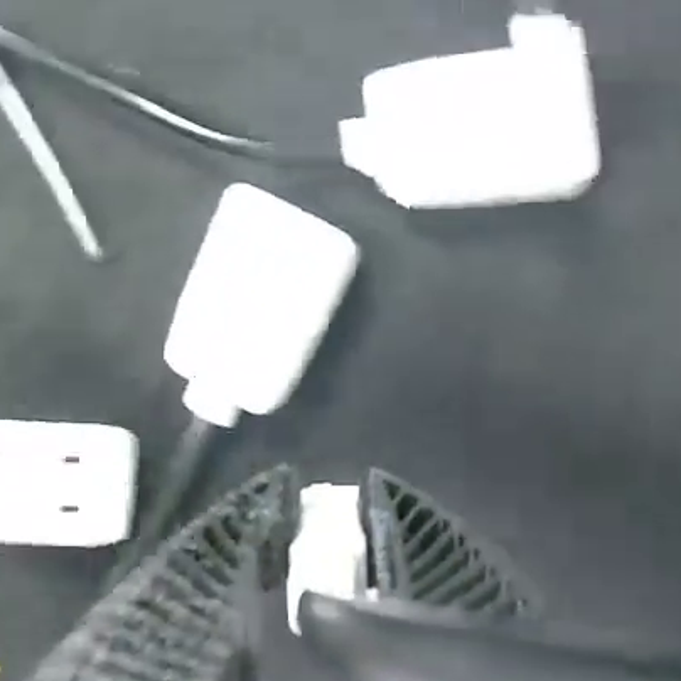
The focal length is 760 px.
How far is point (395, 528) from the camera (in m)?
0.116
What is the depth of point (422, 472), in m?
0.200
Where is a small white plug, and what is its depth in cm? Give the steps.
Location: (327, 555)
Edges: (289, 557), (364, 557)
Size in pixels = 364 - 289 = 75 px
Real size ≈ 1.2 cm
Distance = focal length * real size / size in pixels = 760 * 1.2 / 75 = 12.2 cm
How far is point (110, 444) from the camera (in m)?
0.189
